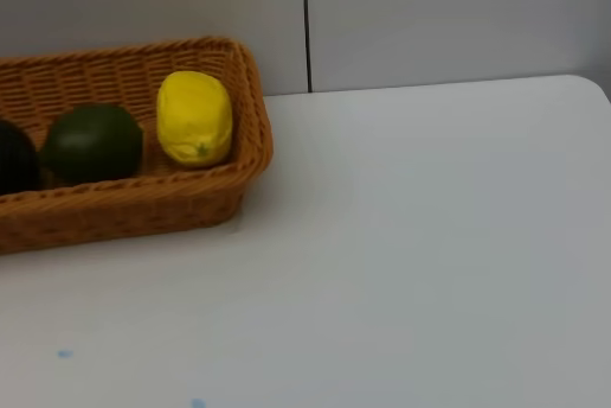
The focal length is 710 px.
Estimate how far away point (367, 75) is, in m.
0.671
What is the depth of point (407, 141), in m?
0.629
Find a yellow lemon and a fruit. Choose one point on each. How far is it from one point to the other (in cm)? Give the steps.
Yellow lemon: at (194, 115), depth ~ 54.0 cm
Fruit: at (95, 141), depth ~ 52.1 cm
Offset across the image ~ 7.2 cm
Depth offset = 54.0 - 52.1 = 1.9 cm
Distance = sqrt(offset across the image**2 + depth offset**2) = sqrt(7.2**2 + 1.9**2) = 7.4 cm
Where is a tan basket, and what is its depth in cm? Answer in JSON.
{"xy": [21, 89], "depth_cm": 59.7}
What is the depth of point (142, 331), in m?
0.490
